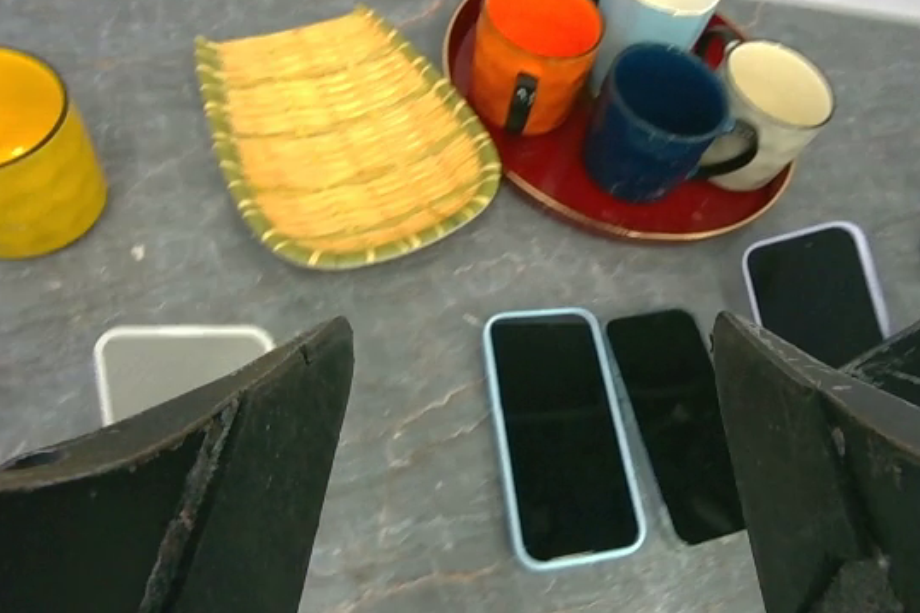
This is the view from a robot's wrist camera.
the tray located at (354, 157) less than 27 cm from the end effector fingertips No
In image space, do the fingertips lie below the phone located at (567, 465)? No.
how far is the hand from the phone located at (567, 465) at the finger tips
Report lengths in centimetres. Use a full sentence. The distance separating the phone located at (567, 465) from the fingertips is 25.8 cm.
